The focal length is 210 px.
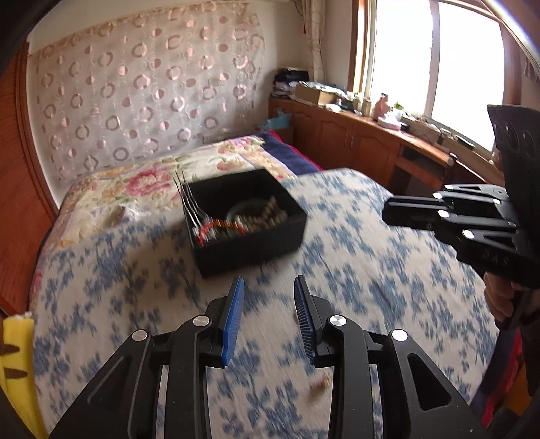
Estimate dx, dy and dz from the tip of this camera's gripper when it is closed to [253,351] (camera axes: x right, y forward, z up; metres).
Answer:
(-0.014, 0.036, -0.076)

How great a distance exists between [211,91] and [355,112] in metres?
1.32

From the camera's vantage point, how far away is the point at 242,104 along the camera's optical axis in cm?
181.0

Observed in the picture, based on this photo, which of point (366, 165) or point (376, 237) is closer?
point (376, 237)

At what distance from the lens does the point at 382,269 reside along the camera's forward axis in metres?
0.24

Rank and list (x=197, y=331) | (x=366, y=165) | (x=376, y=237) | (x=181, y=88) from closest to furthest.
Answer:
(x=197, y=331)
(x=376, y=237)
(x=366, y=165)
(x=181, y=88)

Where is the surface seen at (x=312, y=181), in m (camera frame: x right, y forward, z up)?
(0.084, 0.392, 0.095)

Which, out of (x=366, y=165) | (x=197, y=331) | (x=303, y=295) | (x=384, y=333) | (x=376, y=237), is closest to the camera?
(x=197, y=331)

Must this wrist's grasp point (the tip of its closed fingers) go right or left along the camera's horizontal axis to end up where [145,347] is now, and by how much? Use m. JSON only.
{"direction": "left", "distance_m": 0.045}

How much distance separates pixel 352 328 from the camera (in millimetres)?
70

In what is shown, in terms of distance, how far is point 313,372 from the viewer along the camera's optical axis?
151mm

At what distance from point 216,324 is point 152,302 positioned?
0.534 ft

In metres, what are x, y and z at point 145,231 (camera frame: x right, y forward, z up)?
(-0.187, 0.274, -0.002)

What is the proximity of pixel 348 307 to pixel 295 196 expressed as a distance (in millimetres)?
209

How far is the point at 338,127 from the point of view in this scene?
138.4cm

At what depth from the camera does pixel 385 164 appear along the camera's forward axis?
3.817ft

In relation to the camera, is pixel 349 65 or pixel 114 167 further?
pixel 114 167

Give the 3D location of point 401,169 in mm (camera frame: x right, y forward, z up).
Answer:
(916, 1186, 416)

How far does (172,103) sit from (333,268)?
198.3 centimetres

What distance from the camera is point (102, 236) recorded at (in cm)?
25.6

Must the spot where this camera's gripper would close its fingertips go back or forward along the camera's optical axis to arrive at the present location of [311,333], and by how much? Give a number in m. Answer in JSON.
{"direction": "back", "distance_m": 0.056}

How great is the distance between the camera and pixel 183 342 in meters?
0.06

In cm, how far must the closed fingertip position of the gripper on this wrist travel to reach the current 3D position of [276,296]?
9.0

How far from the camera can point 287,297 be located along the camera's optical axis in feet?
0.69

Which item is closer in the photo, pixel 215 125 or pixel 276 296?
pixel 276 296

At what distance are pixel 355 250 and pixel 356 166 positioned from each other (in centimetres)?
133.8

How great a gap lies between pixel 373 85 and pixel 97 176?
2.33m
